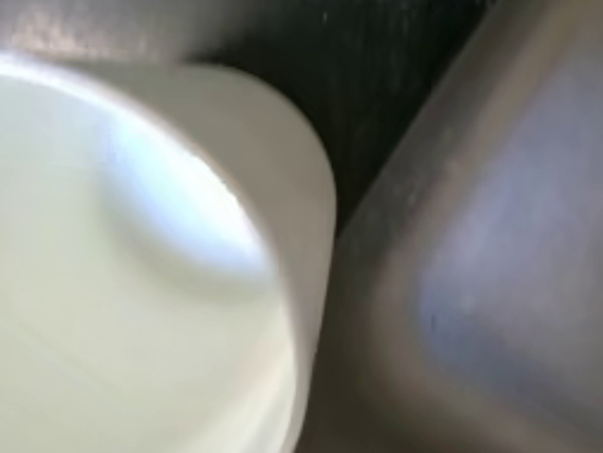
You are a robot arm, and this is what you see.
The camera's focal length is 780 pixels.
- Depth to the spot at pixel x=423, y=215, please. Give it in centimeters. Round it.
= 23
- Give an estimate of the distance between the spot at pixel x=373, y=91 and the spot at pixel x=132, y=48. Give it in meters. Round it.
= 0.05
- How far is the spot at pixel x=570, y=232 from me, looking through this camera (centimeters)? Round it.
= 23
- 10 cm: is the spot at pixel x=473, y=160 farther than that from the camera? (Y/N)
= Y
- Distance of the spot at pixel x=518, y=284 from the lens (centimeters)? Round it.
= 23
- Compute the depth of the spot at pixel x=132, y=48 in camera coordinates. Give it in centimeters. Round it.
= 18
